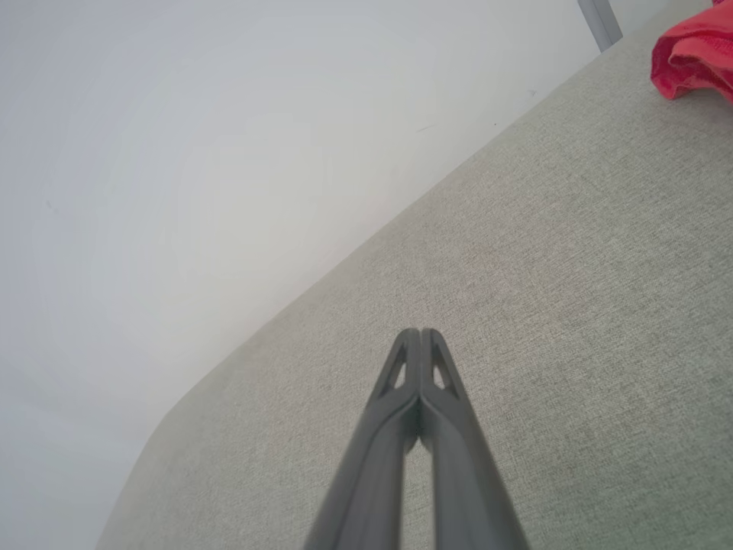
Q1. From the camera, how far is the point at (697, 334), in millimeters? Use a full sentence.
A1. The estimated depth of the point at (697, 334) from the camera is 132 millimeters.

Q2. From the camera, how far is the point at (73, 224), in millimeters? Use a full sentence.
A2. The estimated depth of the point at (73, 224) from the camera is 565 millimeters.

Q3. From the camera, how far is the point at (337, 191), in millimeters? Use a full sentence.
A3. The estimated depth of the point at (337, 191) from the camera is 569 millimeters.

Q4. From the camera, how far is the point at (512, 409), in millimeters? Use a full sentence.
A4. The estimated depth of the point at (512, 409) from the camera is 173 millimeters.

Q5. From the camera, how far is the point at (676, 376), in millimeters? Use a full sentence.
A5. The estimated depth of the point at (676, 376) from the camera is 131 millimeters.

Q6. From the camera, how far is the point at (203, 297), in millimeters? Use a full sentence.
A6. The estimated depth of the point at (203, 297) from the camera is 626 millimeters.

